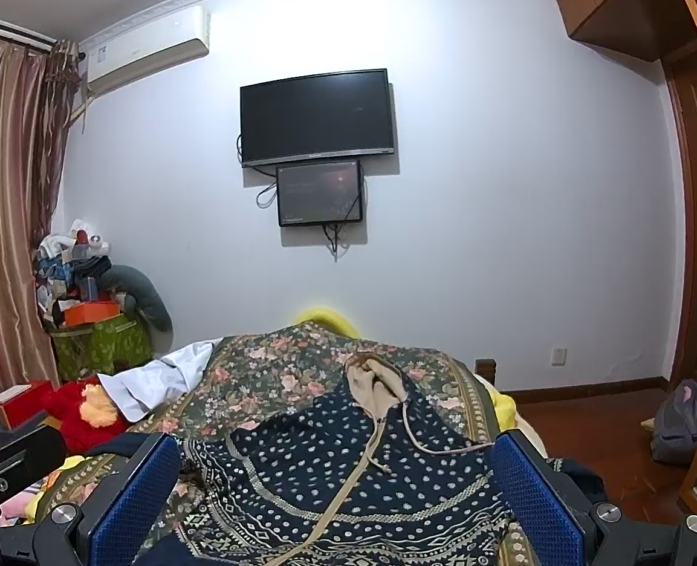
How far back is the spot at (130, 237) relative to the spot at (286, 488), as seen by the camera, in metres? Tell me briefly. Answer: Something like 1.40 m.
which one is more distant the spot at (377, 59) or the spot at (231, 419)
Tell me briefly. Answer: It's the spot at (377, 59).
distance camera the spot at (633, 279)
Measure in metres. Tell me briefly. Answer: Looks like 1.67 m.
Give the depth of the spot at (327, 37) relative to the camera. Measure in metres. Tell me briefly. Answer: I'd estimate 1.66 m.
